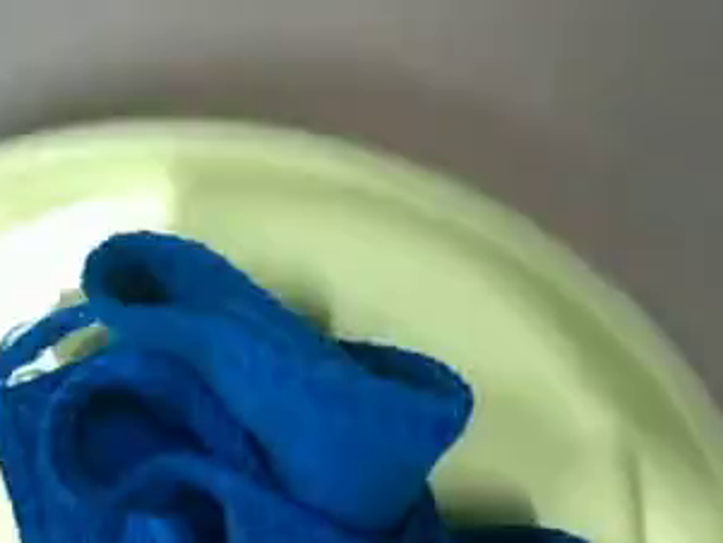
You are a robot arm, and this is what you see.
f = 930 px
Tell me the distance between the wadded blue cloth seen at (253, 440) and the spot at pixel (716, 500).
Answer:
About 81 mm.
Checking: how far is the wadded blue cloth seen at (253, 440) from my camera right now?
Answer:
About 126 mm.
Compute the depth of the spot at pixel (174, 296) in camera coordinates.
Answer:
About 133 mm.
Please give distance of the spot at pixel (291, 90) from the spot at pixel (243, 1).
Answer:
About 15 mm.
Estimate, in the real 3D scene, the distance from the spot at pixel (138, 63) to the spot at pixel (174, 296).
Answer:
About 38 mm.
